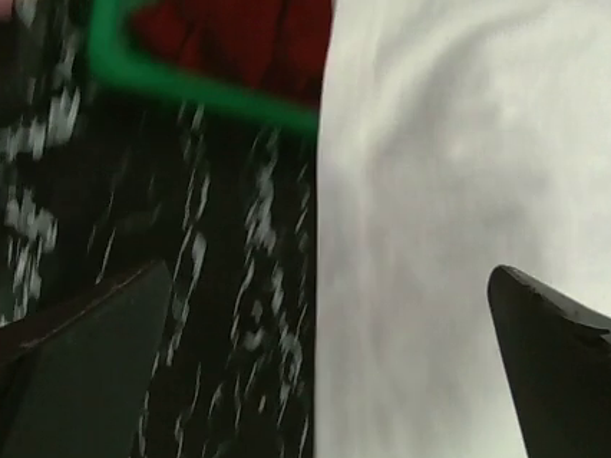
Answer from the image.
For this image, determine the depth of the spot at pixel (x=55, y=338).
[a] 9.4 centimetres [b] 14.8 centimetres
[a] 9.4 centimetres
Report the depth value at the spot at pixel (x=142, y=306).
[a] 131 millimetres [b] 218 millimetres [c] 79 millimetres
[a] 131 millimetres
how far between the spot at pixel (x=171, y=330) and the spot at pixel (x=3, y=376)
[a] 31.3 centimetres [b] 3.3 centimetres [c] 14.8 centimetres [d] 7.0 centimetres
[a] 31.3 centimetres
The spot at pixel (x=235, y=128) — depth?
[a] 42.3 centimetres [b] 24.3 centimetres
[a] 42.3 centimetres
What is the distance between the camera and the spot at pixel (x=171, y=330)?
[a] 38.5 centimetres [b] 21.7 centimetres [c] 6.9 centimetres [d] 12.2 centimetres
[a] 38.5 centimetres
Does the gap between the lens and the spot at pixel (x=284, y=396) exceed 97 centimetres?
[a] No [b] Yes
[a] No
